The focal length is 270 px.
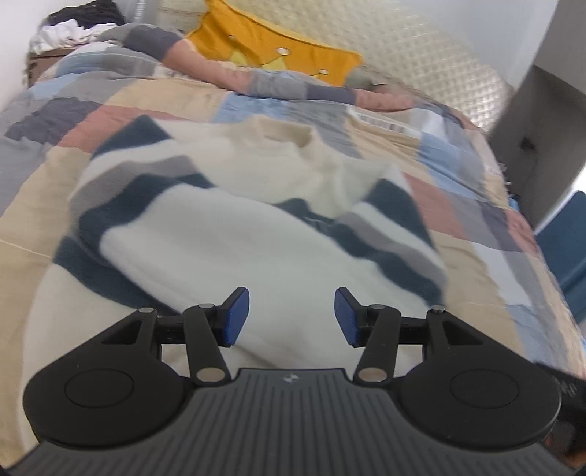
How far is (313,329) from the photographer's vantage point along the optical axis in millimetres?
224

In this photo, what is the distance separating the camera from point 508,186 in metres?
1.389

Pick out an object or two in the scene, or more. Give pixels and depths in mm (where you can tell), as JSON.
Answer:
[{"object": "quilted headboard", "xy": [421, 55], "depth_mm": 967}, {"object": "patchwork quilt", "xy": [476, 256], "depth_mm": 481}, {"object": "orange pillow", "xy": [271, 48], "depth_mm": 822}, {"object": "blue chair", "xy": [564, 238]}]

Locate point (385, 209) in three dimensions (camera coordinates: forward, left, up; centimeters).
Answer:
(37.9, -12.9, 2.8)

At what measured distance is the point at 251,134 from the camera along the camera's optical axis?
1.444 ft

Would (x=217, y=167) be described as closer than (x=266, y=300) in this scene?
No

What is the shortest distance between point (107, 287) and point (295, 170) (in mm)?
302

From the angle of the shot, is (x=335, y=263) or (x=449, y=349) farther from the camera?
(x=335, y=263)

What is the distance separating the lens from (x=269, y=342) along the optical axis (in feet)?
0.675

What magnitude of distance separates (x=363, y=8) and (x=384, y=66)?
0.284 meters

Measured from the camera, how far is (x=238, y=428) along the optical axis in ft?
0.141

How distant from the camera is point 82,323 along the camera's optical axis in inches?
6.19

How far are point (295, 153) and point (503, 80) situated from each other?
1.439 m

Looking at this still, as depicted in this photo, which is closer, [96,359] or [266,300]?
[96,359]

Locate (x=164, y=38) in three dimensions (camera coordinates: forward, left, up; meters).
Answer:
(0.527, 0.336, 0.492)

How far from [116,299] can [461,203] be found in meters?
0.773

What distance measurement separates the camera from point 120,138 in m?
0.272

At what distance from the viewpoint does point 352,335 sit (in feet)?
0.352
